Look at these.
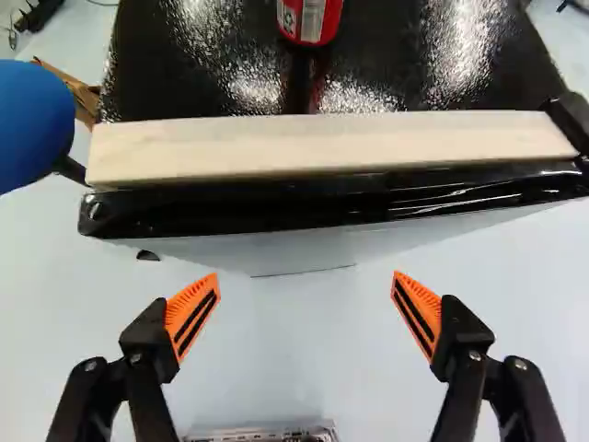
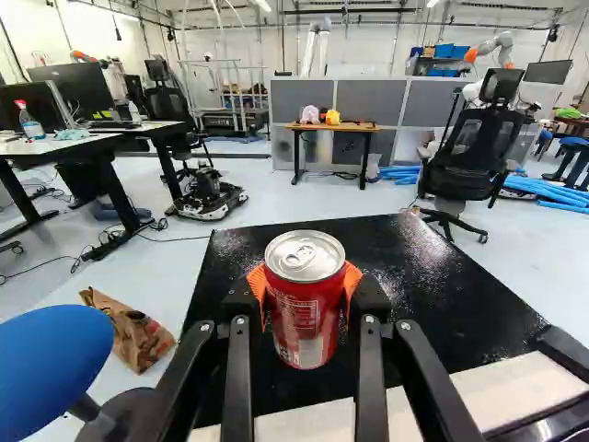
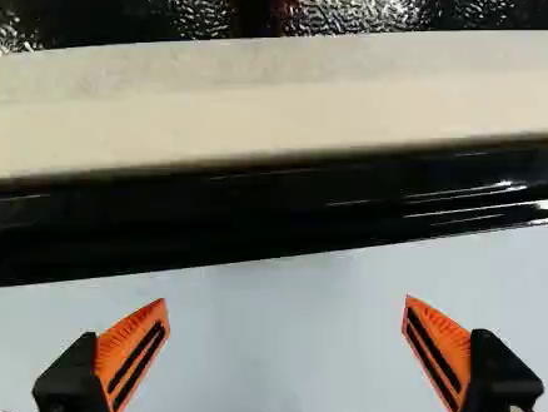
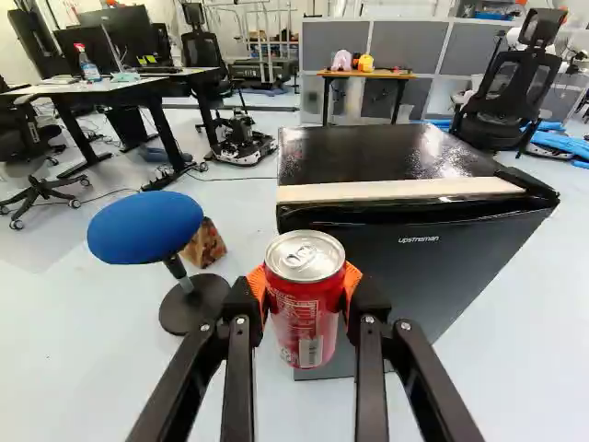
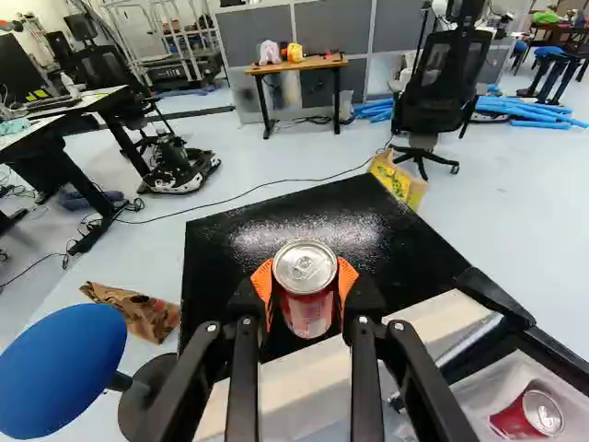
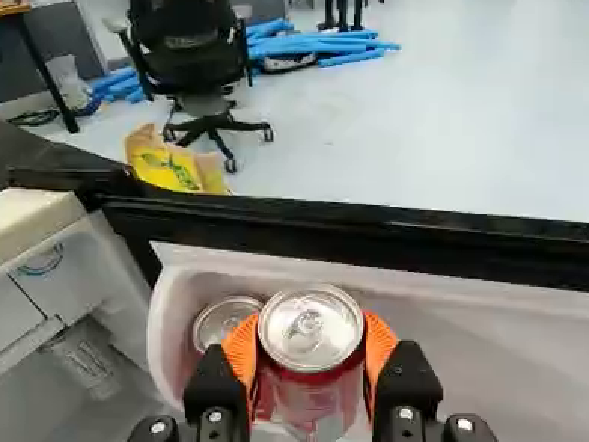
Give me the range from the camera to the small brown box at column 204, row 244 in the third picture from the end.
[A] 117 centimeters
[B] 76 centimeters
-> [A]
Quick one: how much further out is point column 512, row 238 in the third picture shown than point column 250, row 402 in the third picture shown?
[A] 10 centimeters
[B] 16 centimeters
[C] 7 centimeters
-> [B]
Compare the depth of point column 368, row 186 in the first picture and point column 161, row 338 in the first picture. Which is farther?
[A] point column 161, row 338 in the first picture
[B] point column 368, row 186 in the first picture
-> [B]
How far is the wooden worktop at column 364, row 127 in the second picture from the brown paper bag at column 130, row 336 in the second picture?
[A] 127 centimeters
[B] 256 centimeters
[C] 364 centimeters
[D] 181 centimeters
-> [B]
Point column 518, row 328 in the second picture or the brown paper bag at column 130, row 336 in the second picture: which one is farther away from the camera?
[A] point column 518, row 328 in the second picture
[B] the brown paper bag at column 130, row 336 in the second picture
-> [B]
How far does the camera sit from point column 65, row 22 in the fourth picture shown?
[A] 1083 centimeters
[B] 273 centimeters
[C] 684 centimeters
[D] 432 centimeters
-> [D]
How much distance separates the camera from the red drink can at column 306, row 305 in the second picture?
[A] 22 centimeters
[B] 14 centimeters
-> [B]
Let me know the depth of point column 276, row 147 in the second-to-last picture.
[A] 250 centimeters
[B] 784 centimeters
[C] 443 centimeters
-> [A]
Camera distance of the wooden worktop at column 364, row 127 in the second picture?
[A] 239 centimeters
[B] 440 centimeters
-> [A]
